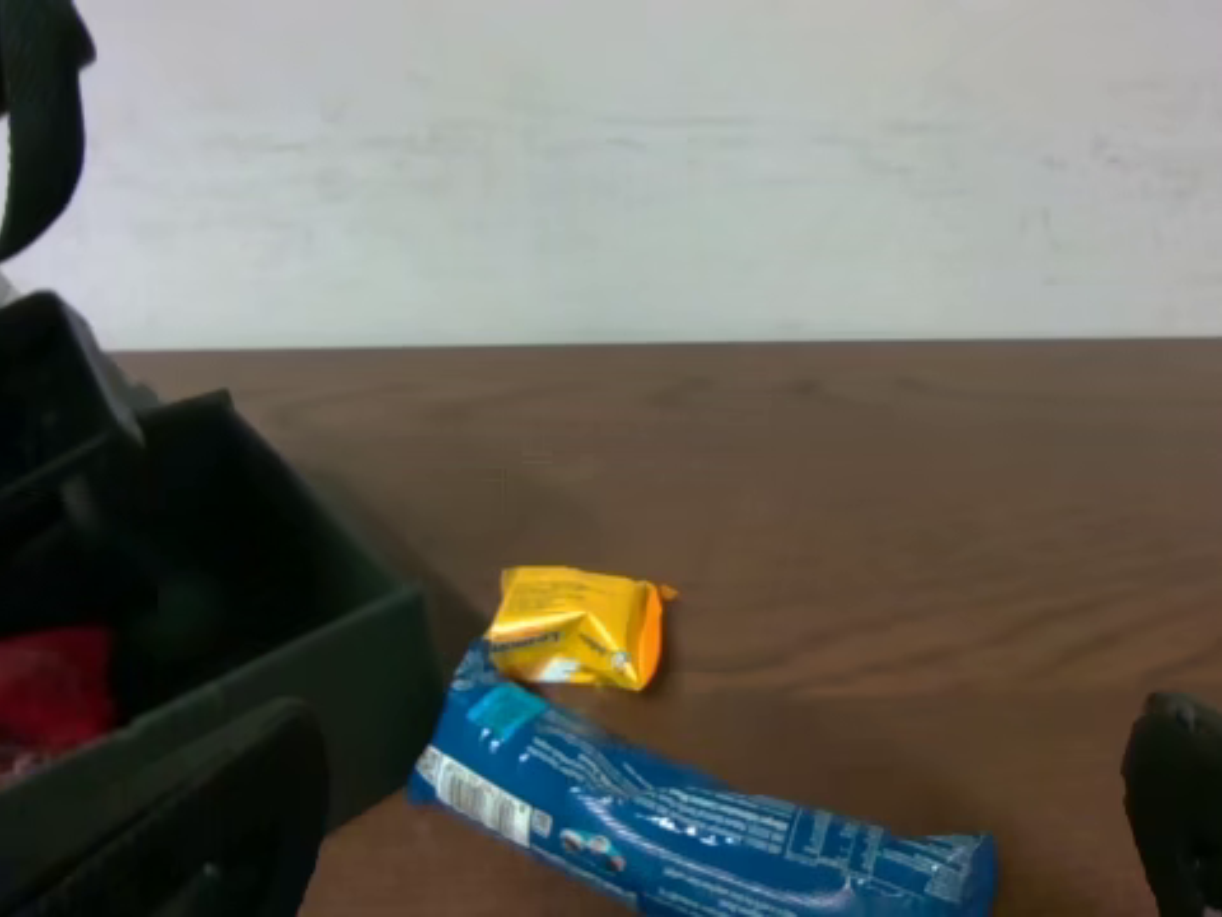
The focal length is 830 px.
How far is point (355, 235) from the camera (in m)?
0.57
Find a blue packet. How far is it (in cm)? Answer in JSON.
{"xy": [691, 849], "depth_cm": 22.2}
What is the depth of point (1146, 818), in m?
0.09
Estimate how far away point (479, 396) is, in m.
0.53
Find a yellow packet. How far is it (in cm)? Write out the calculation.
Pixel: (571, 635)
Edge pixels: (498, 616), (661, 643)
Size in the image = √((661 − 498)² + (643 − 616)²) = 165 px
Real size ≈ 6.2 cm
Distance = focal length × real size / size in the image = 830 × 6.2 / 165 = 31.2 cm
